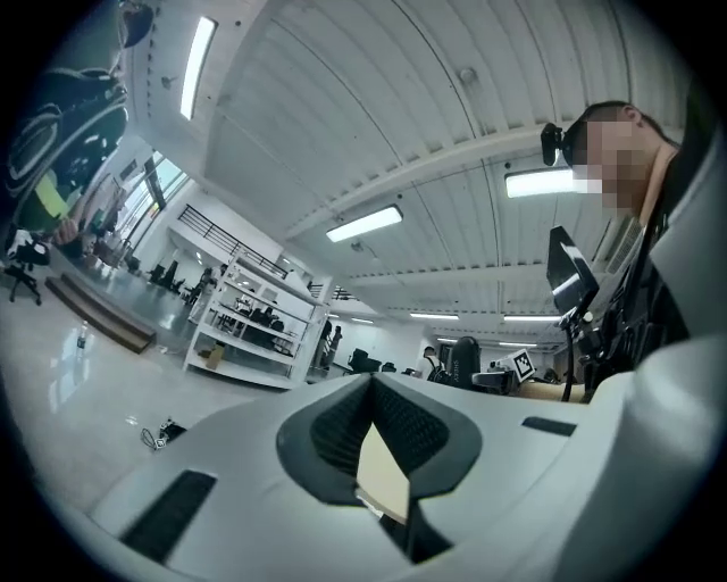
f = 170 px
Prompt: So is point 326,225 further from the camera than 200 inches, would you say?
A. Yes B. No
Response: B

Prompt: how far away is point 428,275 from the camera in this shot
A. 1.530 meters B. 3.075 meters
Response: B

